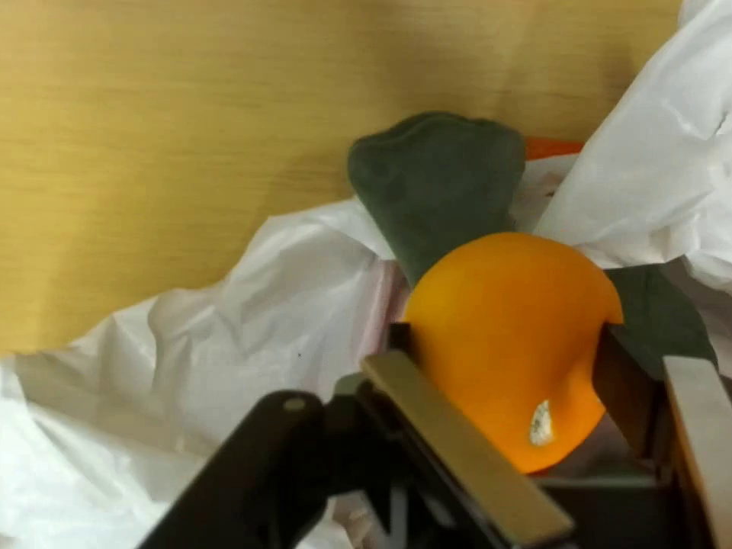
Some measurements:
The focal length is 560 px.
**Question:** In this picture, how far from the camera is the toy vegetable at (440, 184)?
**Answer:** 22.5 centimeters.

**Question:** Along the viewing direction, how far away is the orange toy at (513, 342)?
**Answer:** 14.4 centimeters.

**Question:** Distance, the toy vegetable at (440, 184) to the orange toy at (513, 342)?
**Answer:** 9.8 centimeters.

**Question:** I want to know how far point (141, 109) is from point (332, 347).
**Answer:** 14.6 centimeters.

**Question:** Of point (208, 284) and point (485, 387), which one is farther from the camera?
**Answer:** Point (208, 284).

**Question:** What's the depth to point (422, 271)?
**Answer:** 22.9 centimeters.

